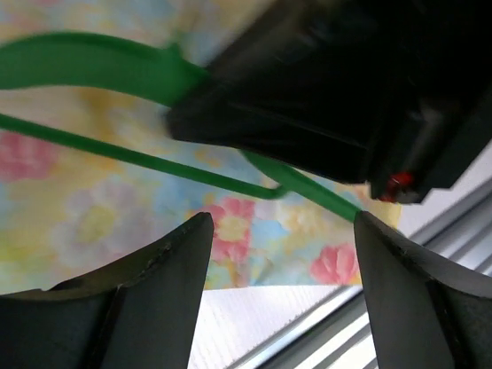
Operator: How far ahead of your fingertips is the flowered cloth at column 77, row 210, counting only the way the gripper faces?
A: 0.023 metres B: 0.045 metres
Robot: A: 0.023 metres
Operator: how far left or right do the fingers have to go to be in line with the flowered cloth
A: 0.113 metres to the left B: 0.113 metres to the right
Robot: A: 0.113 metres to the left
